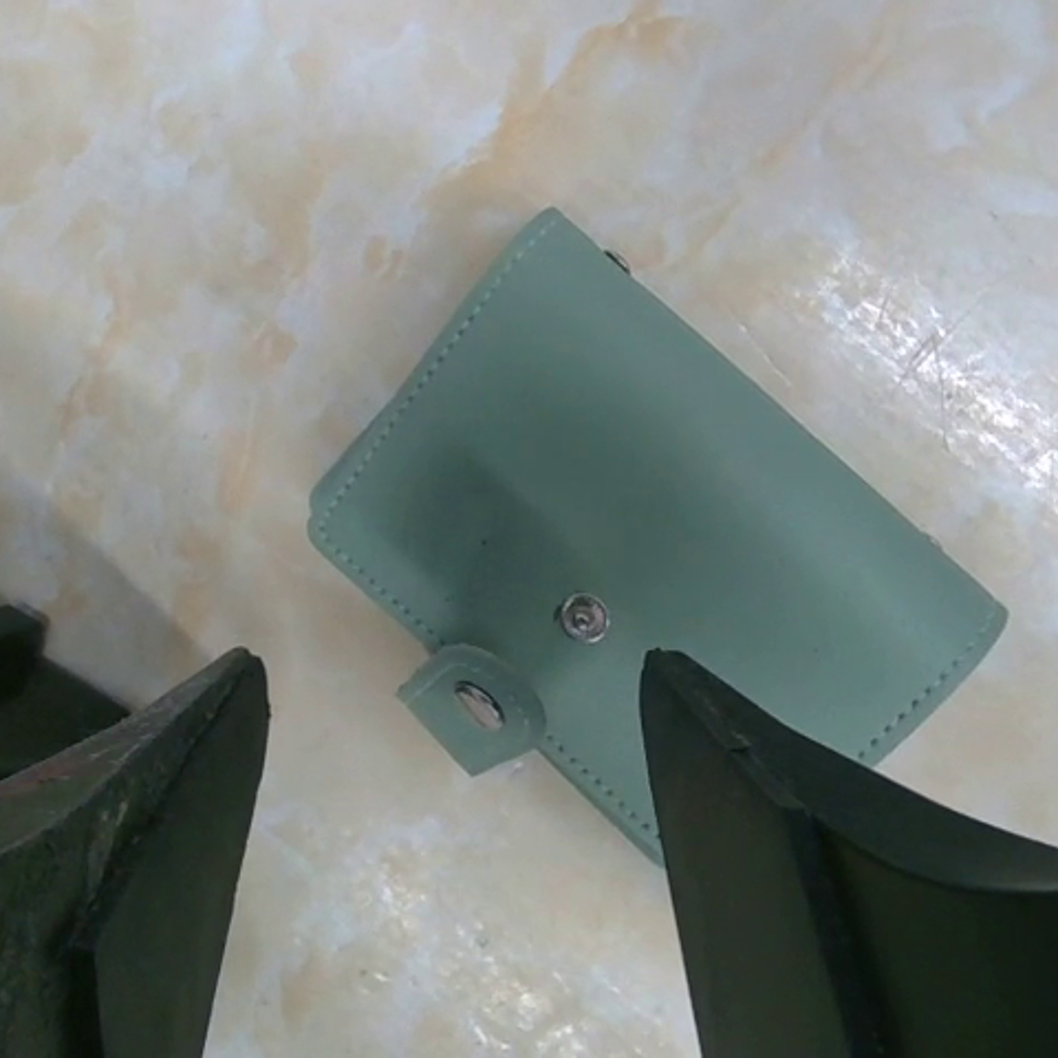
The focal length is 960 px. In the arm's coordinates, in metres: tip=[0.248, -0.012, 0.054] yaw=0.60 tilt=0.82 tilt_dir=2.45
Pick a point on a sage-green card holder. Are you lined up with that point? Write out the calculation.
Sage-green card holder: pixel (583, 508)
Spot straight below the gripper: (468, 659)
Error right in the picture ≈ 0.015 m
Error up in the picture ≈ 0.024 m
Picture right, in the arm's axes = (cos(yaw), sin(yaw)) = (cos(0.60), sin(0.60)) = (0.825, 0.565)
Picture up, in the arm's axes = (-sin(yaw), cos(yaw)) = (-0.565, 0.825)
Move = error right × picture right + error up × picture up = 0.015 × (0.825, 0.565) + 0.024 × (-0.565, 0.825) = (-0.001, 0.028) m
Goal = tip + move = (0.248, -0.012) + (-0.001, 0.028) = (0.247, 0.016) m
Length of the move = √((-0.001)² + 0.028²) = 0.028 m
Lined up (within 0.02 m)? 0.028 ≥ 0.02, so no
